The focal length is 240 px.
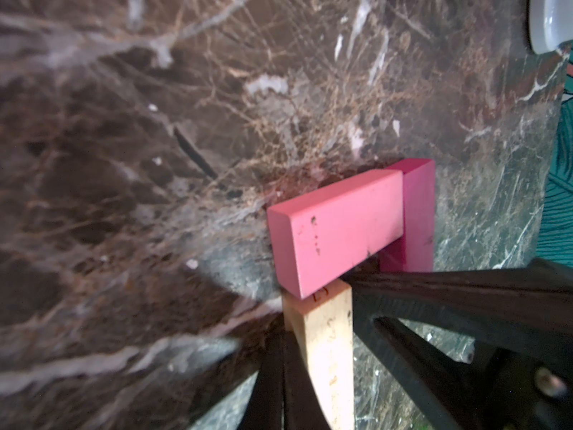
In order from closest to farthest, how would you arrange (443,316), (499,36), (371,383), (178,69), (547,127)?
1. (178,69)
2. (443,316)
3. (371,383)
4. (499,36)
5. (547,127)

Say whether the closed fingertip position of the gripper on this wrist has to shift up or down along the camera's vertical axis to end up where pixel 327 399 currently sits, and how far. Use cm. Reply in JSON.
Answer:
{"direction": "down", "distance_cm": 2.2}

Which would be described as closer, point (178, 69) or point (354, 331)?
point (178, 69)

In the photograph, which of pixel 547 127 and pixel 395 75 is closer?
pixel 395 75

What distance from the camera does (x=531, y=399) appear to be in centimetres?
7.4

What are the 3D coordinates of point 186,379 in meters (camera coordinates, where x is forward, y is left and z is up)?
(0.079, 0.033, -0.050)

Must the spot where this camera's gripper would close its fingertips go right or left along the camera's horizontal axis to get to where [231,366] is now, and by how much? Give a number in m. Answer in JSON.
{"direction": "left", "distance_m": 0.017}

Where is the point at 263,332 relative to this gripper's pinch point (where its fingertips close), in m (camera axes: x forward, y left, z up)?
(-0.003, 0.007, 0.006)

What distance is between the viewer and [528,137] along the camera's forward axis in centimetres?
25.3

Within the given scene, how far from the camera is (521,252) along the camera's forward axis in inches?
12.67

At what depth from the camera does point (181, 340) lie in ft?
0.25

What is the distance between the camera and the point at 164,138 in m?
0.06

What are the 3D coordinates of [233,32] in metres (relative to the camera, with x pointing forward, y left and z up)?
(0.068, 0.015, 0.049)

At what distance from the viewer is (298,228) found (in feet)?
0.25

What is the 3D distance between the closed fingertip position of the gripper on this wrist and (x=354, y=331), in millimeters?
33

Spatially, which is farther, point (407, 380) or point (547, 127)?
point (547, 127)

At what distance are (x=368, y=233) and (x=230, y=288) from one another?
0.06m

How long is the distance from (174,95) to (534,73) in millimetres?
328

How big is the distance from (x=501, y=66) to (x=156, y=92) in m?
0.24

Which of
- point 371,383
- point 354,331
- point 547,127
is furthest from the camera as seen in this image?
point 547,127

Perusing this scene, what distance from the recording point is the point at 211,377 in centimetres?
8.4

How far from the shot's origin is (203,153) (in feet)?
0.23

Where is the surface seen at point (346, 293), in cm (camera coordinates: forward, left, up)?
(9.6, -2.3, -2.9)

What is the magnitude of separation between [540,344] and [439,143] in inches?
4.38

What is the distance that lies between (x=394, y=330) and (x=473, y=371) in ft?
0.12

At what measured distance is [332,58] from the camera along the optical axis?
0.09 meters

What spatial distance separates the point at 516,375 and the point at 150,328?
0.12 m
